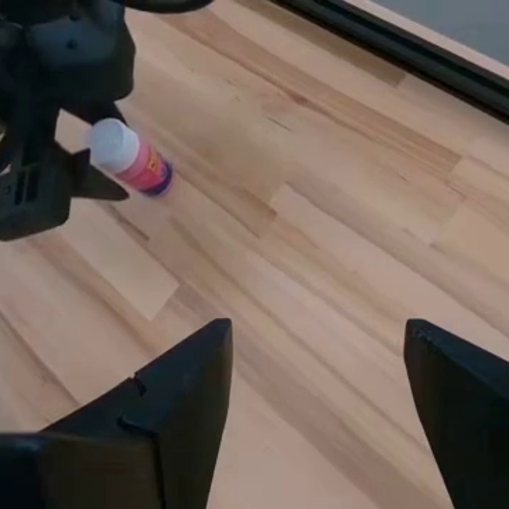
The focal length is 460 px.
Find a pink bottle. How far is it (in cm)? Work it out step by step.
Location: (125, 156)
Edges: (91, 130), (165, 189)
Size in pixels = sqrt((165 - 91)^2 + (189 - 130)^2) = 95 px
Actual size ≈ 8.1 cm
Depth = focal length * actual size / size in pixels = 460 * 8.1 / 95 = 39.2 cm
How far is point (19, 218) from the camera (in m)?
0.26
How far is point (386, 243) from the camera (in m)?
0.35
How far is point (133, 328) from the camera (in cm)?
39.2
